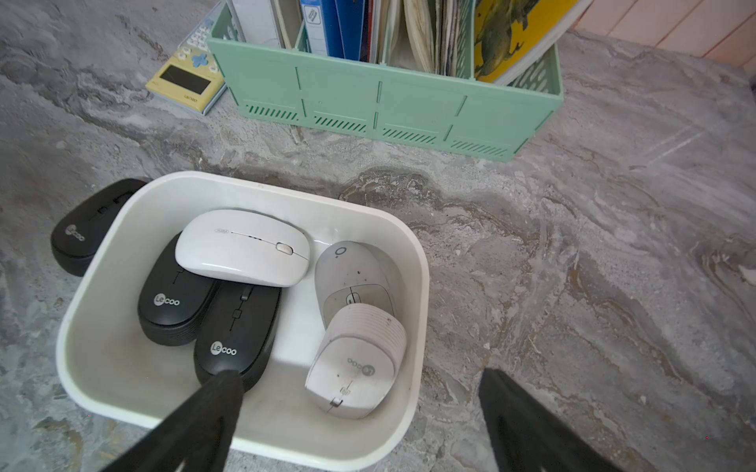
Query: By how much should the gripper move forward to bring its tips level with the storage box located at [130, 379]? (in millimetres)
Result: 64 mm
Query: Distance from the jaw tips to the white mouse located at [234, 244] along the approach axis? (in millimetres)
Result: 133 mm
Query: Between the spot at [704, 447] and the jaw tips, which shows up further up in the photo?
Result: the jaw tips
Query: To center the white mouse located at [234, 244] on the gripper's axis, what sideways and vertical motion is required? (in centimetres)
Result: left by 11.0 cm and down by 2.1 cm
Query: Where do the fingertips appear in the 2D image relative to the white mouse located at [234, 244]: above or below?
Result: below
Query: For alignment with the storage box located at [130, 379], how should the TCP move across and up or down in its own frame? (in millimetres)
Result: left by 171 mm and down by 88 mm
